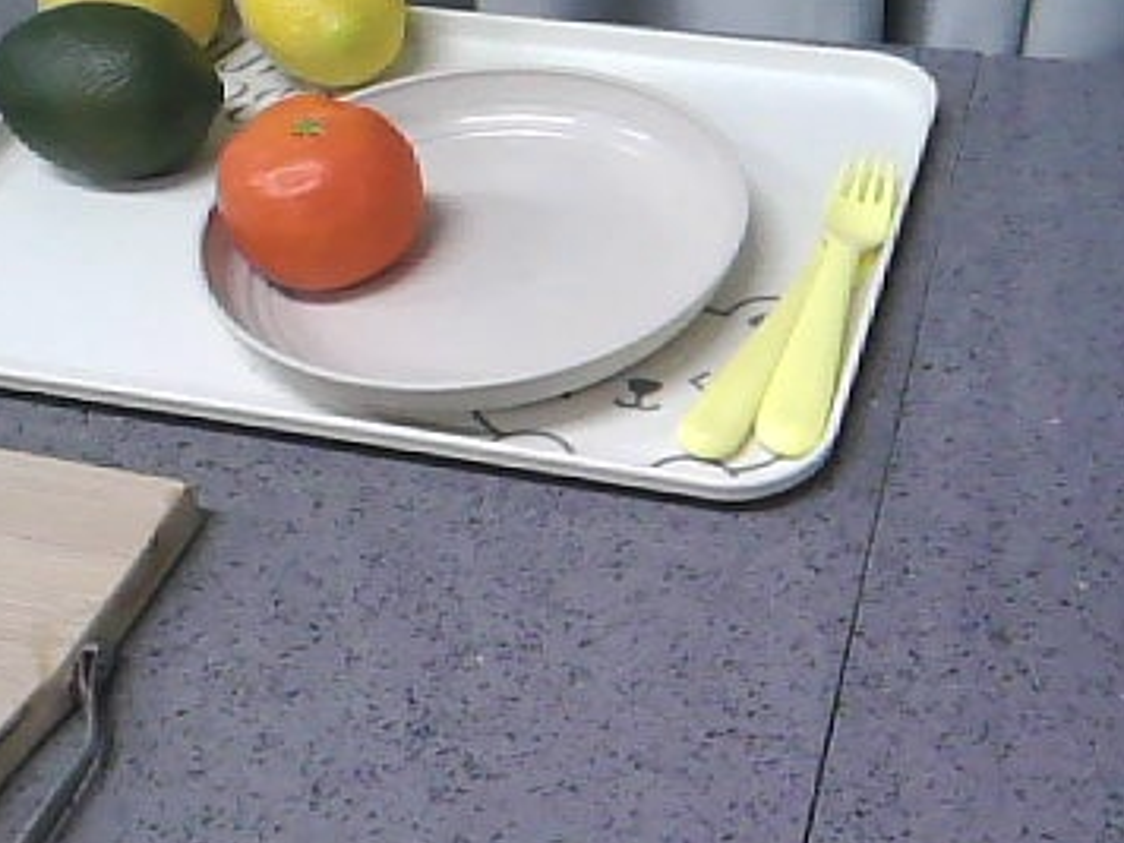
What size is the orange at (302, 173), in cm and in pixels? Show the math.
Physical size ~ 6.8 cm
Edges: (251, 121), (393, 264)
Apparent size = sqrt((393 - 251)**2 + (264 - 121)**2) = 202 px
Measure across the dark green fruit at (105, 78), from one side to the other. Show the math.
Physical size ~ 6.6 cm
Edges: (61, 167), (139, 12)
Apparent size = sqrt((139 - 61)**2 + (167 - 12)**2) = 174 px
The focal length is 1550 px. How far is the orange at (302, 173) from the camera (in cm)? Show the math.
Depth = focal length * physical size / apparent size = 1550 * 6.8 / 202 = 52.2 cm
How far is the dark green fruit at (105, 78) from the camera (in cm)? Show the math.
Depth = focal length * physical size / apparent size = 1550 * 6.6 / 174 = 58.8 cm
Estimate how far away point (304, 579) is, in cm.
47.9
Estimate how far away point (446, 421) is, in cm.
52.3
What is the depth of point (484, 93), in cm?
65.2
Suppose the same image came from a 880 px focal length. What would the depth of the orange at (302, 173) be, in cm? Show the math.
Depth = focal length * physical size / apparent size = 880 * 6.8 / 202 = 29.6 cm
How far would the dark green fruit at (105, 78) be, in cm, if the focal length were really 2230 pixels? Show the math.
Depth = focal length * physical size / apparent size = 2230 * 6.6 / 174 = 84.6 cm
